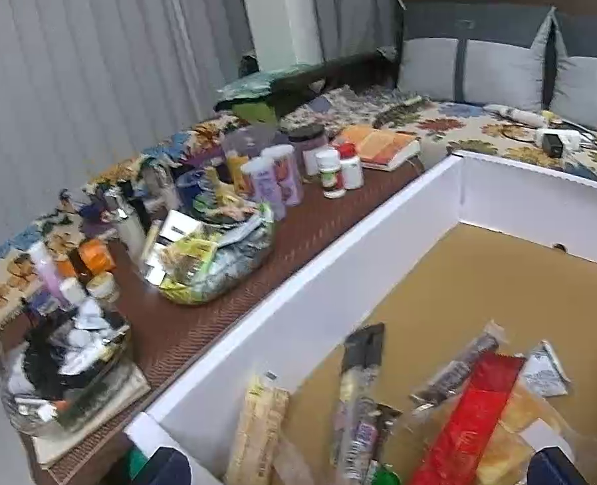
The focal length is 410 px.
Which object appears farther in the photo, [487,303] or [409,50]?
[409,50]

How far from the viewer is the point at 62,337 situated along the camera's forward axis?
555 mm

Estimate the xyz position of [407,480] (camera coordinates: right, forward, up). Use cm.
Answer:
(7.6, 25.1, -17.0)

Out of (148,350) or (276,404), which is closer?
(276,404)

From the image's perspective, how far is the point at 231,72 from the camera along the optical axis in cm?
304.2

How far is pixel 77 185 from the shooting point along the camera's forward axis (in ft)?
8.274

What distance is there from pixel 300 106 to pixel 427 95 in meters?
0.459

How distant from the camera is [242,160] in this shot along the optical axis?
83.5cm

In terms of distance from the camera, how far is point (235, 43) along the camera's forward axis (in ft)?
9.753

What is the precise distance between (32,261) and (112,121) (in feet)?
7.306

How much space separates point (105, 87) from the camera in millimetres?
2448

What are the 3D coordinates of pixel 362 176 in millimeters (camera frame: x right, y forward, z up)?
(137, 895, 149)

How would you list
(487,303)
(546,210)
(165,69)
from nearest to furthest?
(487,303) < (546,210) < (165,69)

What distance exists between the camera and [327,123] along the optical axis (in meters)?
1.277

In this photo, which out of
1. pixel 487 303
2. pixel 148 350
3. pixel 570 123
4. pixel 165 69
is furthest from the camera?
pixel 165 69

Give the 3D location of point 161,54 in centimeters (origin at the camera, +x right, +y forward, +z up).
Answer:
(-100.2, 262.3, 139.0)

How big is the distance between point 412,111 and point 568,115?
51.3 centimetres

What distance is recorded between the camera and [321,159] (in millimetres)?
816

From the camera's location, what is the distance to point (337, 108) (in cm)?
141.5

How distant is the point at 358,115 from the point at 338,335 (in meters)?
1.045

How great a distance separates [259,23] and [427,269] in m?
1.636

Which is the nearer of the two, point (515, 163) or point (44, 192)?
point (515, 163)

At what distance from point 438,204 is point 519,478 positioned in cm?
33.9
